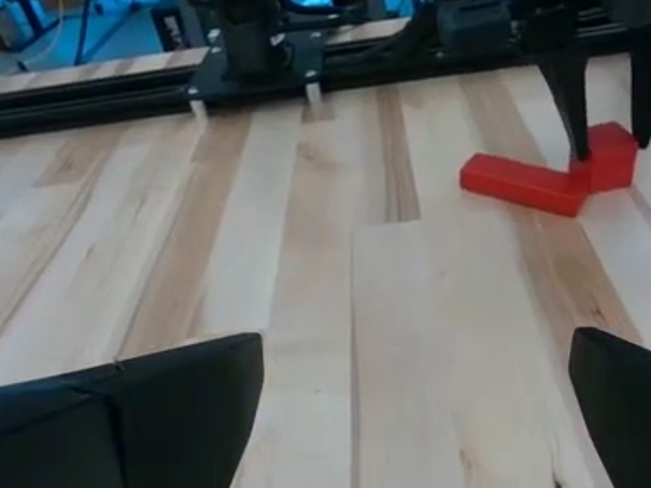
Question: State whether the cube at (x=607, y=160) appears to the right or left of the fingertips in the image.
Answer: right

Question: camera frame: the location of the long block at (x=523, y=185) relative to the cube at (x=607, y=160), as left/right, up/down, forward/back distances? In mm, please.
Answer: left: 49 mm, down: 14 mm and forward: 6 mm

